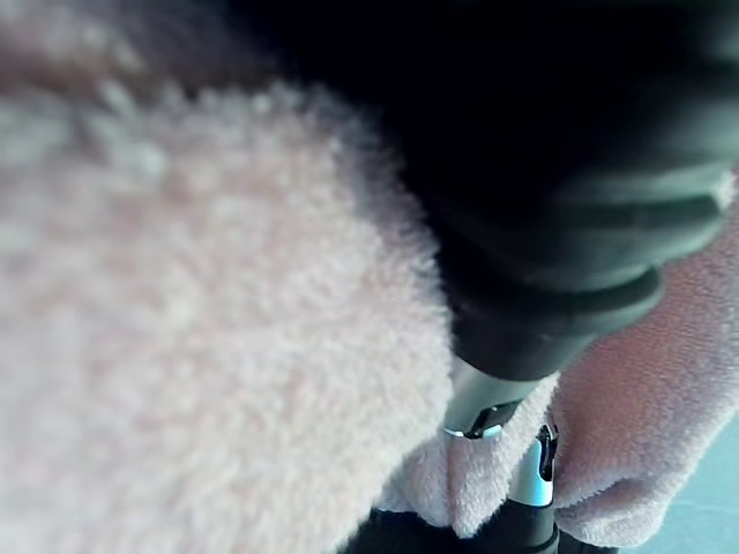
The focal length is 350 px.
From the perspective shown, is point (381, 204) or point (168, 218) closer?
point (168, 218)

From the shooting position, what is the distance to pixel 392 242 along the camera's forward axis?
75 millimetres

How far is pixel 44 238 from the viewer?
0.139 ft

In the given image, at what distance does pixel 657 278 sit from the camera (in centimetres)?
7.7

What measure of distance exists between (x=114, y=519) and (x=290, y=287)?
0.133ft

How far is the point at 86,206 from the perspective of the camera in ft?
0.143

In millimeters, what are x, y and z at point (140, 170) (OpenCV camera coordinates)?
(-32, -16, 47)

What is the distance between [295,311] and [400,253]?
2.6 cm

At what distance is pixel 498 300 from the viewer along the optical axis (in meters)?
0.075

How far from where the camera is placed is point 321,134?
0.064 metres

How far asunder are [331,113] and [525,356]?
0.066 meters

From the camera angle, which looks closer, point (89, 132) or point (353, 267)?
point (89, 132)

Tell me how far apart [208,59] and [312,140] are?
1.9 cm

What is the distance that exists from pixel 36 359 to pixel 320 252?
0.041m

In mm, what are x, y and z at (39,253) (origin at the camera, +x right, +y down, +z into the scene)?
(-41, -4, 42)

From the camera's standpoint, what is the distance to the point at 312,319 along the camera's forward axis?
65 millimetres

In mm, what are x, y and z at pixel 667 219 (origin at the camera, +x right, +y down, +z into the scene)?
(51, -12, 62)

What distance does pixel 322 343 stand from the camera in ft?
0.221

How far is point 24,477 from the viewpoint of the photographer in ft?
0.136

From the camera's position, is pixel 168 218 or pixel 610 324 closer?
pixel 168 218
